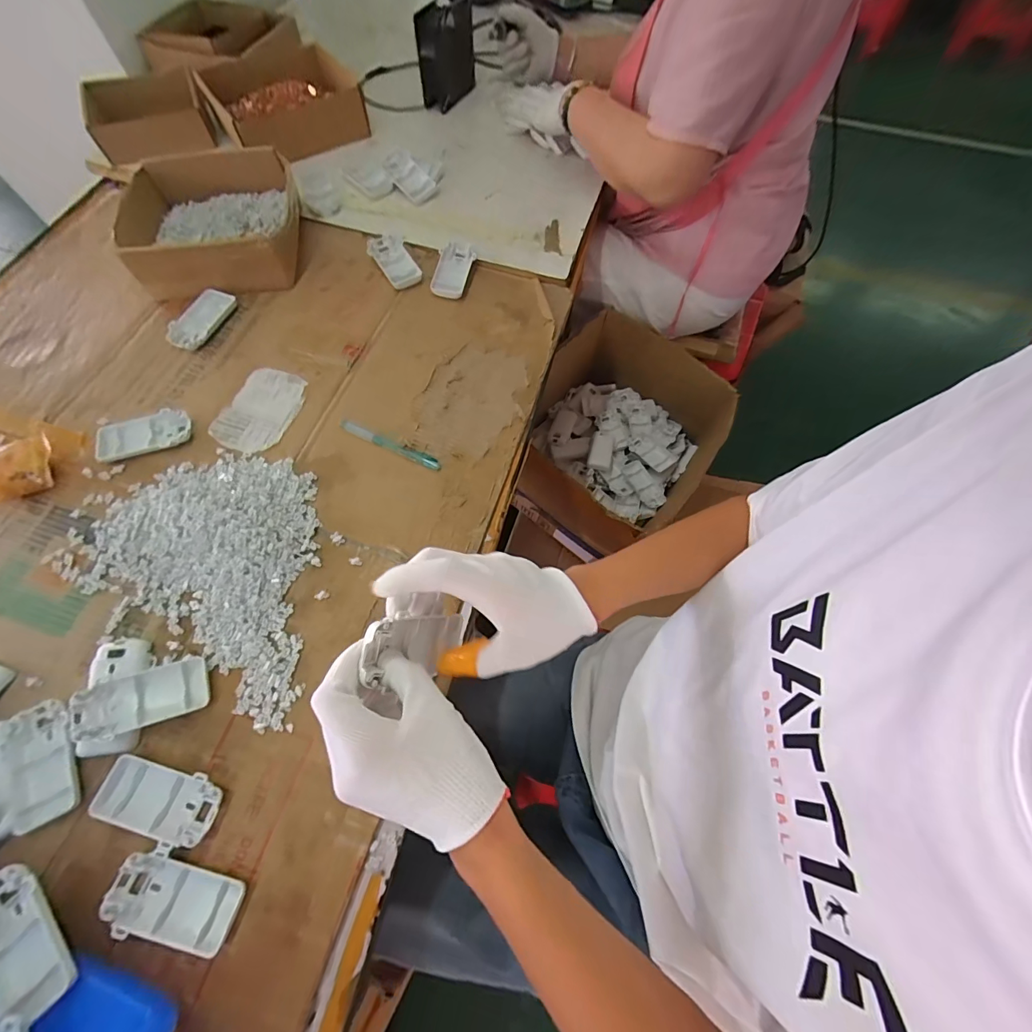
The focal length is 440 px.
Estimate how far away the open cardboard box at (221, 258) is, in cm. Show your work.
Opposite edges: (113, 226), (299, 226)
Physical size ≈ 25.9 cm
Size in pixels = 299 − 113 = 186 px
Depth = focal length × physical size ÷ size in pixels = 440 × 25.9 ÷ 186 = 61.3 cm
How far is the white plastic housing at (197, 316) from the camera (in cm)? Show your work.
Opposite edges: (174, 346), (230, 294)
Physical size ≈ 10.1 cm
Size in pixels = √((230 − 174)² + (346 − 294)²) = 76 px
Depth = focal length × physical size ÷ size in pixels = 440 × 10.1 ÷ 76 = 58.5 cm
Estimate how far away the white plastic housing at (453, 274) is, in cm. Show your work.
Opposite edges: (462, 244), (443, 298)
Physical size ≈ 8.1 cm
Size in pixels = √((462 − 443)² + (298 − 244)²) = 57 px
Depth = focal length × physical size ÷ size in pixels = 440 × 8.1 ÷ 57 = 62.5 cm
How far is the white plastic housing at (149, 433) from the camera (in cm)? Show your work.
Opposite edges: (94, 447), (192, 422)
Physical size ≈ 11.6 cm
Size in pixels = √((192 − 94)² + (447 − 422)²) = 101 px
Depth = focal length × physical size ÷ size in pixels = 440 × 11.6 ÷ 101 = 50.5 cm
